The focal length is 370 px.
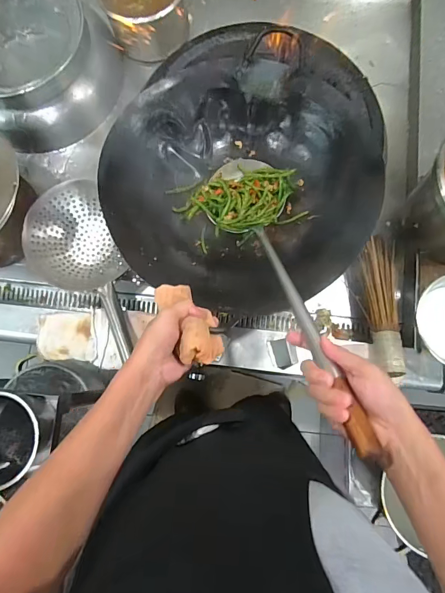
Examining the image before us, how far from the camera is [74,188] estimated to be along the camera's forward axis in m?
0.775

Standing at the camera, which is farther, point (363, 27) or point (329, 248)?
point (363, 27)

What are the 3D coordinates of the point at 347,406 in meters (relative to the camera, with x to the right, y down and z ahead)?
(0.133, 0.117, 0.392)

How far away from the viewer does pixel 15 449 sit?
0.672 m

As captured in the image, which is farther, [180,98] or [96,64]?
[96,64]

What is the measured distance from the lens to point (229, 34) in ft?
2.431

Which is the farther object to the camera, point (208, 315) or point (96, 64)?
point (96, 64)

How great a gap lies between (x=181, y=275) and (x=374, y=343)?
389mm

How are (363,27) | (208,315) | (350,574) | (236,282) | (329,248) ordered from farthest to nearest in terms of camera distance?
(363,27)
(236,282)
(329,248)
(208,315)
(350,574)

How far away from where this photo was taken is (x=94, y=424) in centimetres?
40.3

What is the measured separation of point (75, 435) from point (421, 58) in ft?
3.309

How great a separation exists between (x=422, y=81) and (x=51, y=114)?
82.3 cm

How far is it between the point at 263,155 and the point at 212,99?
134 millimetres

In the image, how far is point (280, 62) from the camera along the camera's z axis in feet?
2.050

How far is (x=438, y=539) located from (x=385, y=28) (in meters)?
1.011

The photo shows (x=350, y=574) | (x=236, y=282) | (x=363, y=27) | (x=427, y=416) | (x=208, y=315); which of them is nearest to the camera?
(x=350, y=574)

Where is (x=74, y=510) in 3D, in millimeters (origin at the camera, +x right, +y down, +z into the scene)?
(-146, 212, 365)

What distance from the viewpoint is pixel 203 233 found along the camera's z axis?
655 mm

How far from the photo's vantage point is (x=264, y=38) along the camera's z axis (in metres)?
0.609

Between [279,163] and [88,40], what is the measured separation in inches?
19.89

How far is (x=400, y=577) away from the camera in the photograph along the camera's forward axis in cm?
24.5

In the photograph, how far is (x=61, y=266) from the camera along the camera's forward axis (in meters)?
0.776

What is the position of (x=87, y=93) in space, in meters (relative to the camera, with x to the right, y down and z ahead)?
(-0.308, -0.461, 0.840)
